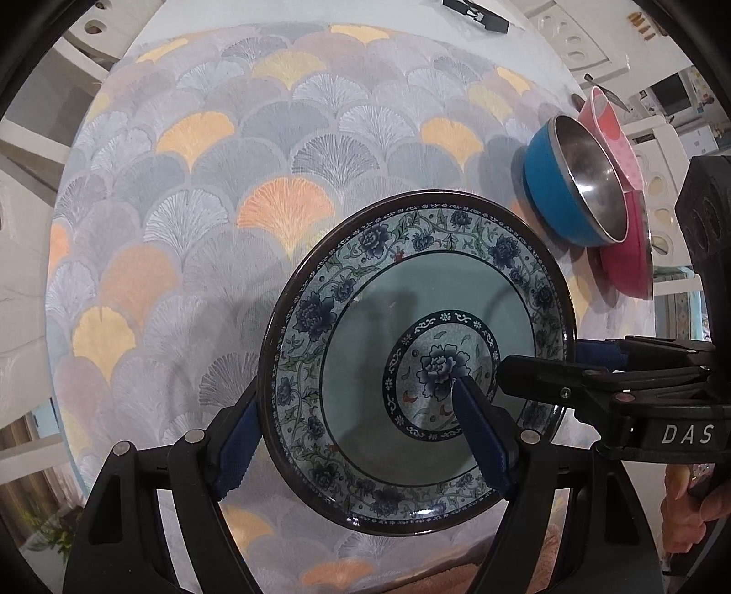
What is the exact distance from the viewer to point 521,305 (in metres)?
0.126

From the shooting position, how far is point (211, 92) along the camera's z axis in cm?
13.2

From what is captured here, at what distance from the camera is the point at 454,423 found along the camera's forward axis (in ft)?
0.383

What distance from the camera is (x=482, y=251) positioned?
11.8cm

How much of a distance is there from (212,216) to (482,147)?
8.09 inches

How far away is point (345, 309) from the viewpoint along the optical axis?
109 millimetres

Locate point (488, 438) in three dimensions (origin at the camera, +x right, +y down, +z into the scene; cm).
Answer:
(3.9, 4.1, 7.5)

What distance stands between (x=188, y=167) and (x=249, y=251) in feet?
0.230

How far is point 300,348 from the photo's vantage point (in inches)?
4.02

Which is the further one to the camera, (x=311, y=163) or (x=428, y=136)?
(x=428, y=136)

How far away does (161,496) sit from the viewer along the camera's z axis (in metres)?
0.118

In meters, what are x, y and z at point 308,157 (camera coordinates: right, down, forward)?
(-0.034, -0.090, 0.153)

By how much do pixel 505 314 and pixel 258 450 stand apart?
0.154m

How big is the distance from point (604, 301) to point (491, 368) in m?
0.242

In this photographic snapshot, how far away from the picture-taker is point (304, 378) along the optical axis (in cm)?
10.3

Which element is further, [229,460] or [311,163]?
[311,163]

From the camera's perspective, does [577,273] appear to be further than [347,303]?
Yes

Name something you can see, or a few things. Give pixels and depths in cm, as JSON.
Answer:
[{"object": "plate", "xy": [411, 366], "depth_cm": 11.7}]
